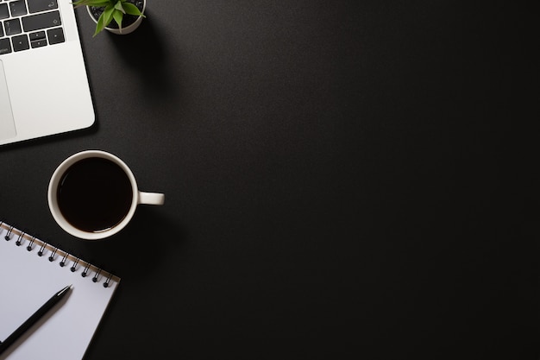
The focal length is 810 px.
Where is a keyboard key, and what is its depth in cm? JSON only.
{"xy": [41, 21], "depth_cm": 80.2}
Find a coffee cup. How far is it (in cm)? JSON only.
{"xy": [95, 195], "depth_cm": 79.5}
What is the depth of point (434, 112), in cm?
85.0
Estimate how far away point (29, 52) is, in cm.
80.3
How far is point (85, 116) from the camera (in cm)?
81.5
